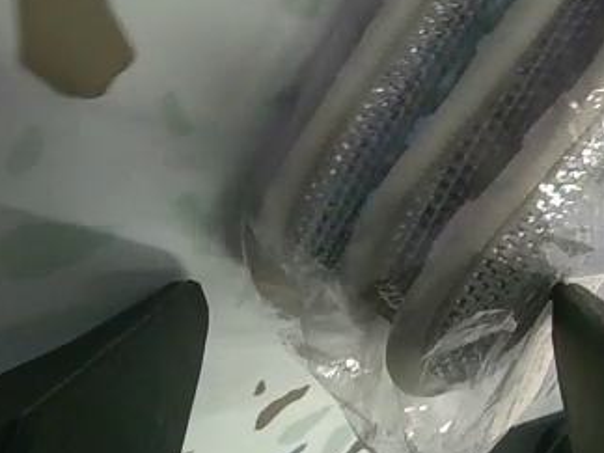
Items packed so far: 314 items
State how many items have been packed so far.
314 items
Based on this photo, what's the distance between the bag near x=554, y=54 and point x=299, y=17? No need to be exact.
approximately 5 cm
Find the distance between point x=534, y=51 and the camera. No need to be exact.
approximately 11 cm
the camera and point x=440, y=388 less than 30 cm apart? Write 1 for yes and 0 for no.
1
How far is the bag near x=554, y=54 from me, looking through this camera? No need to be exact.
approximately 11 cm
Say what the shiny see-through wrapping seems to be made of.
Clear thin plastic
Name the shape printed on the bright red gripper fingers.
The gripper fingers are dark, not bright red, and show no printed shape.
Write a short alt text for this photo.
Dark gripper fingers beside several mesh-textured items with pale rims in clear wrapping, on a pale patterned surface.
